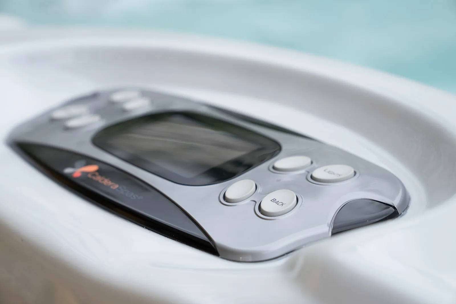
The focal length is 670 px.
(1) Quick one: depth of the hot tub control panel at (208, 173)? Reply in plain English.
Solution: It's 30.9 centimeters away.
(2) Straight-line distance, the gray plastic control panel housing at (243, 215) to the hot tub control panel at (208, 173)? Reply in plain English.
Solution: Somewhere around 4.0 centimeters.
(3) Not the pixel distance, the real one: how far is the black glossy trim panel at (116, 192) from the button cluster at (285, 195)? Reply in plain English.
Solution: Straight line: 7.7 centimeters.
(4) In this picture, how far from the camera is the gray plastic control panel housing? Reply in plain English.
Solution: Estimated at 27.6 centimeters.
(5) What is the direct line distance between pixel (256, 98) and pixel (121, 236)? Reply in plain English.
Solution: It's about 16.9 centimeters.
(6) Please tell me the depth of the button cluster at (285, 195) as seen from the camera. Reply in plain English.
Solution: The depth is 28.1 centimeters.
(7) Of the black glossy trim panel at (116, 192) and pixel (313, 89), which is a longer way from the camera? Reply in plain English.
Solution: Pixel (313, 89), by depth.
